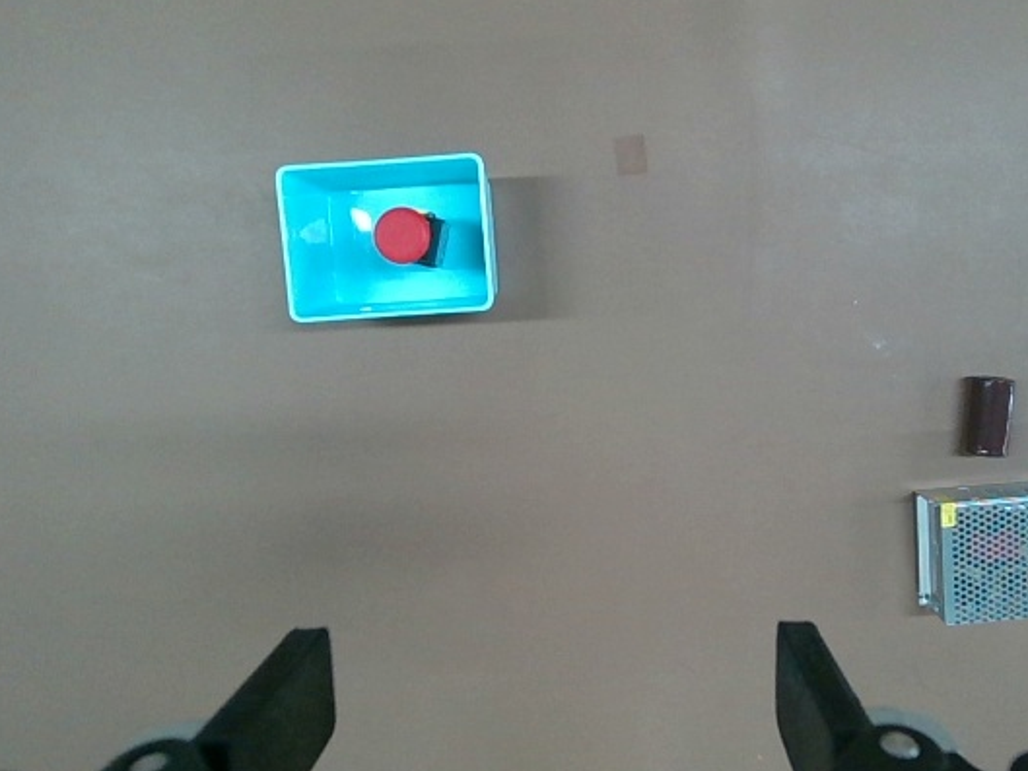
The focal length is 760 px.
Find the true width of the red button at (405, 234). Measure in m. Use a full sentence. For the red button at (405, 234), the width is 0.040 metres.
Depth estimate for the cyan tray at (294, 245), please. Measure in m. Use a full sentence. The range from the camera to the cyan tray at (294, 245) is 0.526 metres.
